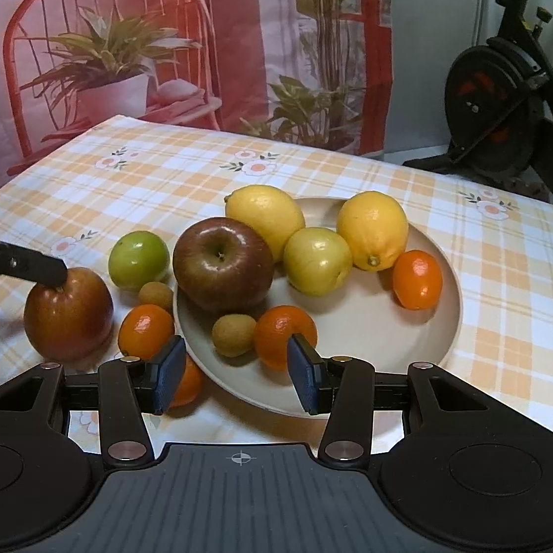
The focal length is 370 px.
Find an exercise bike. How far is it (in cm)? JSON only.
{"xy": [525, 107], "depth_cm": 79.2}
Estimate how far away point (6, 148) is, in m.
0.587
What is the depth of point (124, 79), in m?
0.615
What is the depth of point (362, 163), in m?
0.402
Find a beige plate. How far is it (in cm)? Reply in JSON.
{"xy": [441, 329], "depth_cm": 20.6}
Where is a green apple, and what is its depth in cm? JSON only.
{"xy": [138, 260], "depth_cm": 26.1}
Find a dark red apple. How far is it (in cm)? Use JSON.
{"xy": [223, 264], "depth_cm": 21.8}
